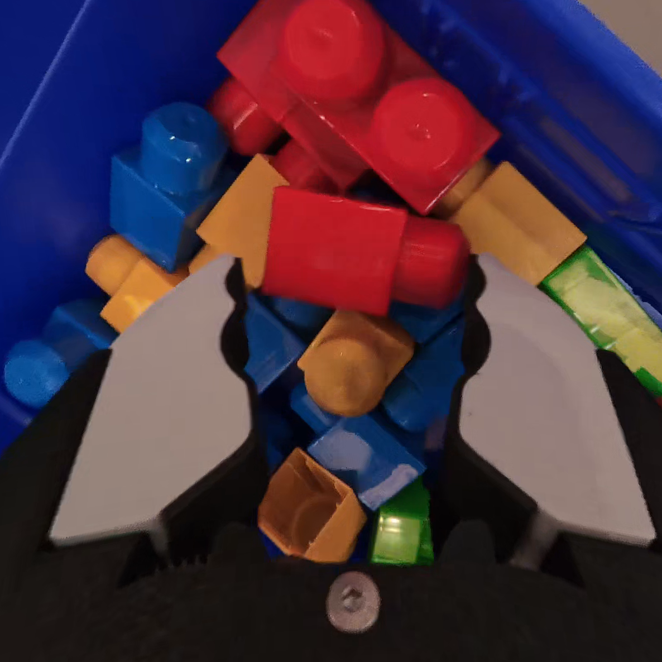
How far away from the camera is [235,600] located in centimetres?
5.3

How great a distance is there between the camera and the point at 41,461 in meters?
0.074

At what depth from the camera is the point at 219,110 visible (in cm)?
15.3

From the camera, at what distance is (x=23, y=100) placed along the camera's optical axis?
11.5 cm

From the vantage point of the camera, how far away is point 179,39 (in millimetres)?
133

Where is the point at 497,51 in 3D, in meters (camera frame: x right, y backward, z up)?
(0.037, -0.091, 0.062)

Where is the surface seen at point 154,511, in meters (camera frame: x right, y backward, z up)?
(-0.024, -0.066, -0.024)

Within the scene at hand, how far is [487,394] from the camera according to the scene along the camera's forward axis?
0.079 metres

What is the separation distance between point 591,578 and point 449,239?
8.9 centimetres

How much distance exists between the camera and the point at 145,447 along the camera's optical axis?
7.4 cm

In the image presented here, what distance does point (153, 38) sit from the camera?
126 mm

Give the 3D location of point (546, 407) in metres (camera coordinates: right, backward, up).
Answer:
(0.037, -0.076, -0.012)

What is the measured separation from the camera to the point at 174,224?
157mm
